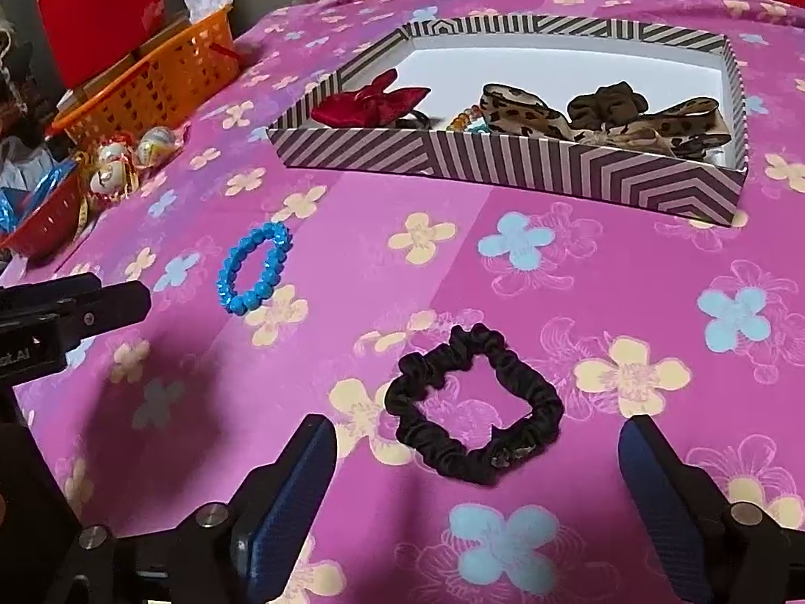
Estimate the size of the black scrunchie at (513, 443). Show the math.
Real size ≈ 5.3 cm
Edge pixels: (421, 455), (519, 359)
Size in the image = √((519 - 421)² + (455 - 359)²) = 137 px
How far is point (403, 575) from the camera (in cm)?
14.0
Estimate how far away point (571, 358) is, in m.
0.185
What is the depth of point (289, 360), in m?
0.211
